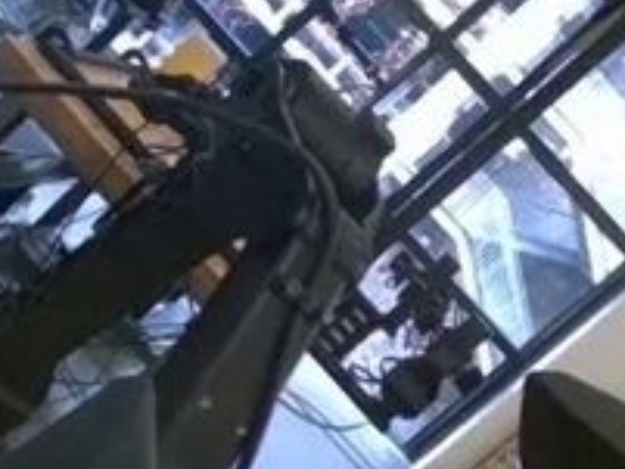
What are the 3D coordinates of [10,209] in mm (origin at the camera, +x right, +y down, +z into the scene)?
(-877, -72, 2873)

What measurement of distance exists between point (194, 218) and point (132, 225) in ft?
0.132

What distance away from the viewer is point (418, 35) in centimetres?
449.0

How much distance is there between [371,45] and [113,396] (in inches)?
176.90

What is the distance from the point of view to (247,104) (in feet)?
1.661

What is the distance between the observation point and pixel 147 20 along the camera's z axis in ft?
13.749

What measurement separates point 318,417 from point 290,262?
4.318 meters

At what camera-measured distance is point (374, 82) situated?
14.786 ft

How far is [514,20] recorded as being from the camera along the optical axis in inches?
177.67

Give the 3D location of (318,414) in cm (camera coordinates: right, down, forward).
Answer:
(2.0, 83.8, 471.0)

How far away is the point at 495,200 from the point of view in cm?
473.3

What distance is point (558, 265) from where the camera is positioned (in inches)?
189.52

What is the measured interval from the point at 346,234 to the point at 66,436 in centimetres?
40.5

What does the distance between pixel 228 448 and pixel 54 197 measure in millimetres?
2807

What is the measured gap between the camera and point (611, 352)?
15.654ft

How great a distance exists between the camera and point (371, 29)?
14.730 feet

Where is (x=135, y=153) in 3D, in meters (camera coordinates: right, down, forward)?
(-0.344, -0.155, 1.923)
